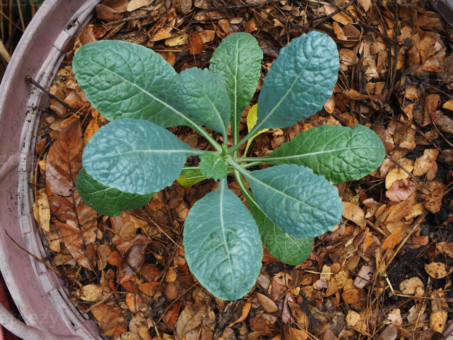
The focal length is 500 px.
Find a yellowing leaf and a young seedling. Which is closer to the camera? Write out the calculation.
Yellowing leaf: pixel (251, 124), depth ≈ 47.6 cm
Young seedling: pixel (215, 106), depth ≈ 38.0 cm
Depths: 38.0 < 47.6
Closer: young seedling
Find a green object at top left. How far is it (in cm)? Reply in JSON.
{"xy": [128, 82], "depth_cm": 38.2}
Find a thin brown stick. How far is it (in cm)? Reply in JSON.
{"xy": [407, 236], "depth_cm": 49.7}
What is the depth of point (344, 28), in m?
0.488
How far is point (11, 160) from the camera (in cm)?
45.0
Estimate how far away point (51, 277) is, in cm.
47.2
